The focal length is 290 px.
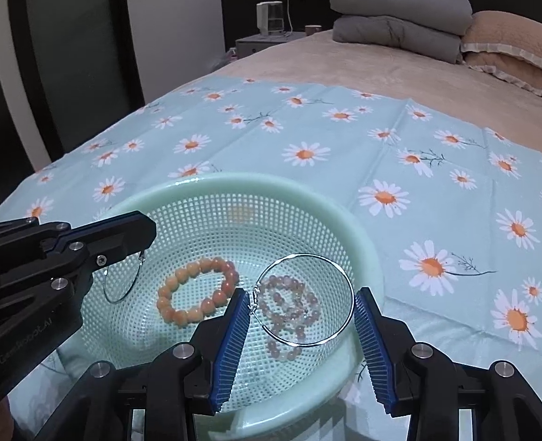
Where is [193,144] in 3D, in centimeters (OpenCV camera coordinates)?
(-12.1, -11.7, 42.8)

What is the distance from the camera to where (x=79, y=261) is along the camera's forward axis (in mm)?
98

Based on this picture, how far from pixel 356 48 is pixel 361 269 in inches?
45.54

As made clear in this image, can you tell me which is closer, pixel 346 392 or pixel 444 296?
pixel 346 392

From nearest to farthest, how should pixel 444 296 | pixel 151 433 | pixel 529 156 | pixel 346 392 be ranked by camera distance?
pixel 151 433, pixel 346 392, pixel 444 296, pixel 529 156

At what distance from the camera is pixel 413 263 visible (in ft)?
0.79

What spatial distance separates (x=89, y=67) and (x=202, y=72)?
0.89 metres

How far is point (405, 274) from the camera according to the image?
232 mm

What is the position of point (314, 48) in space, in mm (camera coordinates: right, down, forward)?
(150, -656, 962)

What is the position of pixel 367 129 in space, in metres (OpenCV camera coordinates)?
(0.148, -0.142, 0.421)

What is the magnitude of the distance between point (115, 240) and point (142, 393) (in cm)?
8.0

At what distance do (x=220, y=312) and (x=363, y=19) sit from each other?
1.33 m

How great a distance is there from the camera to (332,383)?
0.10 metres

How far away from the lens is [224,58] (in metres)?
1.83

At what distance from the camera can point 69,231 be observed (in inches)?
4.60

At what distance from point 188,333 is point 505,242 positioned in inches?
13.05

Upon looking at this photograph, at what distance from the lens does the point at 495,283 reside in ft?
0.70

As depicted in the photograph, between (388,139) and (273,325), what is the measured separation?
0.32 metres

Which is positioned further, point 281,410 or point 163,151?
point 163,151

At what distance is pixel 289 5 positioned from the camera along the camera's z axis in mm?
1468

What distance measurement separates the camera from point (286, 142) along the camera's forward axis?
1.332 feet

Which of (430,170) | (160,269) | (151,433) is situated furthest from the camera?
(430,170)
